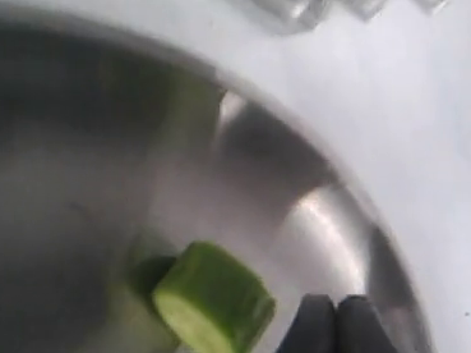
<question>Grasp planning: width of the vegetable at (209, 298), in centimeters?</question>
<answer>2.5</answer>
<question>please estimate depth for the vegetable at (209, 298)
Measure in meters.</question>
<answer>0.139</answer>
